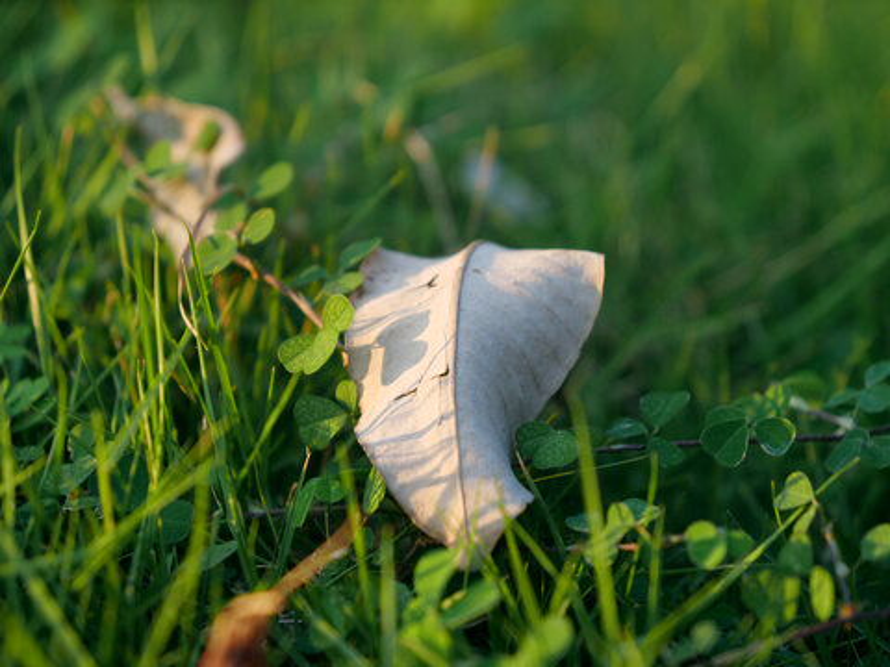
[request] Tell me if the dried leaf fragment at (464, 373) is wider than 8 cm. True or false?
[reply] false
[request] How far does the round green leaf at (308, 351) extend at its longest? In centimeters, please. No need to be exact.
[reply] 1 cm
[request] What's the straight distance from the round green leaf at (308, 351) over to the dried leaf fragment at (464, 373)? In centimeters, please. No need to be exact.
[reply] 3 cm
[request] The round green leaf at (308, 351) is how far from the camera? In centimeters, please. No need to be exact.
[reply] 23 cm
